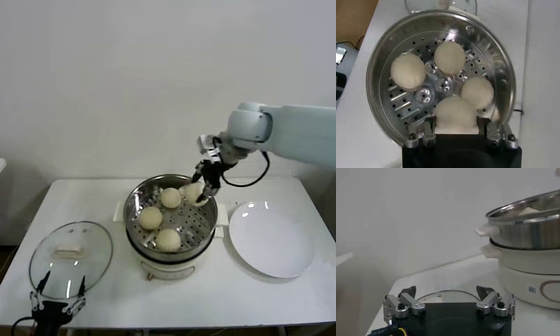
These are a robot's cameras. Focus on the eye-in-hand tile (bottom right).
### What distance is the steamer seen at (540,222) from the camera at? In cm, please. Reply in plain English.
Approximately 28.0 cm.

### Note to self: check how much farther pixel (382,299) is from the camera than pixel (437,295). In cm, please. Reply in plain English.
by 28.0 cm

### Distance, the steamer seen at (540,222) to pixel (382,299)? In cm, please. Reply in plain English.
79.3 cm or so.

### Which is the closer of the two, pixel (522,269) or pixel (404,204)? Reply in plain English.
Looks like pixel (522,269).

